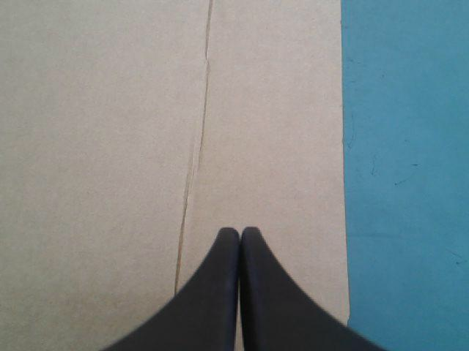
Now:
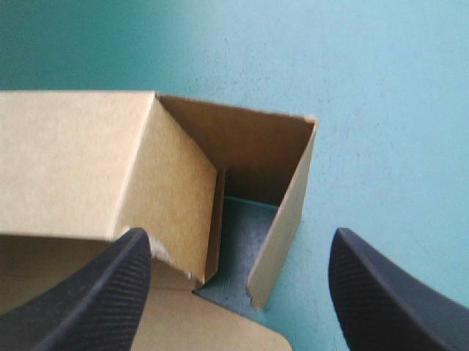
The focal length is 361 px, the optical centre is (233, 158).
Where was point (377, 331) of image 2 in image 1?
on the gripper
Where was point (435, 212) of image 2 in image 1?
out of view
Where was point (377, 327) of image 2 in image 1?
on the gripper
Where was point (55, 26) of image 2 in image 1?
out of view
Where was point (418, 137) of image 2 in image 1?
out of view
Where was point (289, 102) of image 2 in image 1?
out of view
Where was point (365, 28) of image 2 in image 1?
out of view
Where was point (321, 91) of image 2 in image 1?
out of view
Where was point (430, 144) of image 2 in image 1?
out of view
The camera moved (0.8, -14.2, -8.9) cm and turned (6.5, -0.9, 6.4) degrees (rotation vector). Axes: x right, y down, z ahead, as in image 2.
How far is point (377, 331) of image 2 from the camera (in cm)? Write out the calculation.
Same point in image 1: it moves with the camera, so can't triangulate
Depth by eye ≈ 8.5 cm
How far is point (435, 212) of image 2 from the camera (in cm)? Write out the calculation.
Same point in image 1: out of view, so can't triangulate
Depth by eye ≈ 36.5 cm
